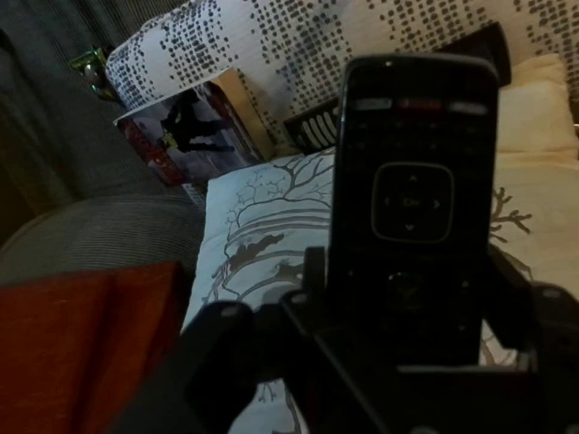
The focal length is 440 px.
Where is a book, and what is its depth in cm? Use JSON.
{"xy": [198, 136], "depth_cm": 51.1}
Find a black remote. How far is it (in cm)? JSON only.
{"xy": [417, 106], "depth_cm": 13.7}
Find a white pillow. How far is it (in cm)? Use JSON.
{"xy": [560, 232], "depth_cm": 33.0}
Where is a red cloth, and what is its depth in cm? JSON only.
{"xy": [50, 344], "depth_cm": 53.2}
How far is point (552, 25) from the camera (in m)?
0.407
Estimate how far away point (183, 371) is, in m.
0.094
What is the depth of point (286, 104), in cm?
48.7
